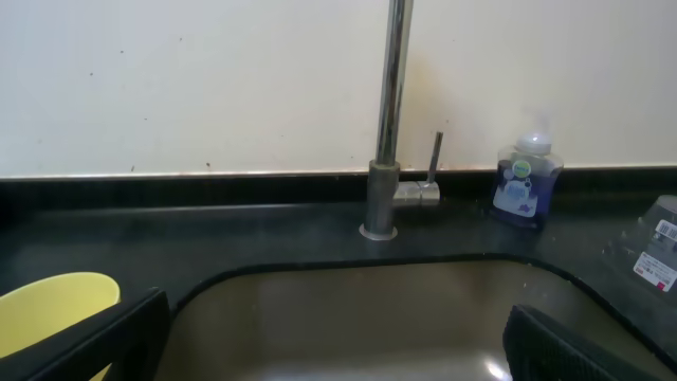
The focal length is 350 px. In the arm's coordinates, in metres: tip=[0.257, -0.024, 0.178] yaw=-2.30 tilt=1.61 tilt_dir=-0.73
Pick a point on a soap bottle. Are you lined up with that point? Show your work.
Soap bottle: pixel (526, 180)
Going straight down, the gripper lands: below the image
Gap right in the image ≈ 0.240 m
Gap up in the image ≈ 0.348 m
Image right, in the arm's axes = (cos(yaw), sin(yaw)) = (cos(-2.30), sin(-2.30)) = (-0.666, -0.746)
Image up, in the arm's axes = (-sin(yaw), cos(yaw)) = (0.746, -0.666)
Move = gap right * image right + gap up * image up = 0.240 * (-0.666, -0.746) + 0.348 * (0.746, -0.666) = (0.100, -0.411) m
Target = tip + move = (0.257, -0.024) + (0.100, -0.411) = (0.357, -0.435) m
Distance to move = sqrt(0.100^2 + (-0.411)^2) = 0.423 m
Lined up (within 0.02 m)? 0.423 >= 0.02, so no
